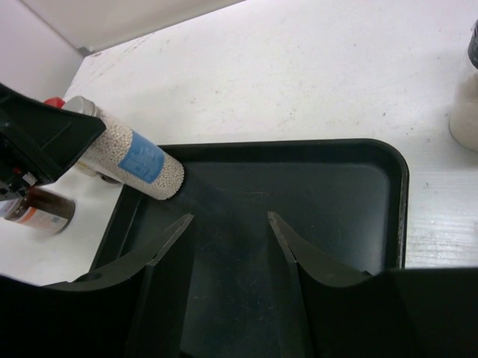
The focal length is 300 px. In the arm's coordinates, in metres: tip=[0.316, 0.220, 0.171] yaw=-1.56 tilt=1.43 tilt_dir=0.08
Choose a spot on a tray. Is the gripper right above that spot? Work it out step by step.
Tray: pixel (339, 192)
Spot straight below the gripper: (313, 278)
Offset right in the picture ≈ 0.038 m
Offset up in the picture ≈ 0.078 m
Picture right, in the arm's axes = (cos(yaw), sin(yaw)) = (cos(-1.56), sin(-1.56)) = (0.011, -1.000)
Picture up, in the arm's axes = (-sin(yaw), cos(yaw)) = (1.000, 0.011)
Move = offset right × picture right + offset up × picture up = 0.038 × (0.011, -1.000) + 0.078 × (1.000, 0.011) = (0.078, -0.037) m
Target = tip + move = (0.316, 0.220) + (0.078, -0.037) = (0.394, 0.183) m
Distance to move = √(0.078² + (-0.037)²) = 0.086 m
Lined up (within 0.02 m)? 0.086 ≥ 0.02, so no
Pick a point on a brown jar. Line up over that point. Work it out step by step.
Brown jar: pixel (45, 210)
Spot straight below the gripper: (313, 278)
Offset right in the picture ≈ -0.371 m
Offset up in the picture ≈ 0.130 m
Picture right, in the arm's axes = (cos(yaw), sin(yaw)) = (cos(-1.56), sin(-1.56)) = (0.011, -1.000)
Picture up, in the arm's axes = (-sin(yaw), cos(yaw)) = (1.000, 0.011)
Move = offset right × picture right + offset up × picture up = -0.371 × (0.011, -1.000) + 0.130 × (1.000, 0.011) = (0.126, 0.372) m
Target = tip + move = (0.316, 0.220) + (0.126, 0.372) = (0.442, 0.592) m
Distance to move = √(0.126² + 0.372²) = 0.393 m
Lined up before moving (within 0.02 m)? 0.393 ≥ 0.02, so no
